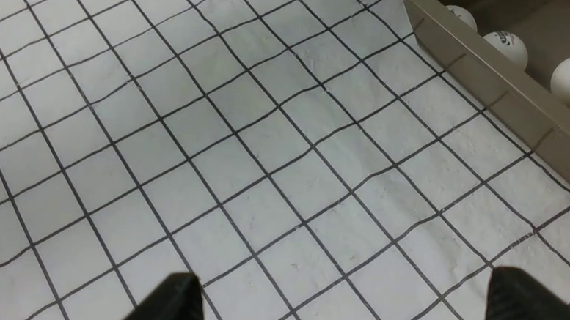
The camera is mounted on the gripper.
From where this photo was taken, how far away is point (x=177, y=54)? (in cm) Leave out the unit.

55.7

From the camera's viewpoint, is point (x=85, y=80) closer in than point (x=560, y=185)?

no

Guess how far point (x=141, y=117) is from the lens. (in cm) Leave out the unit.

52.3

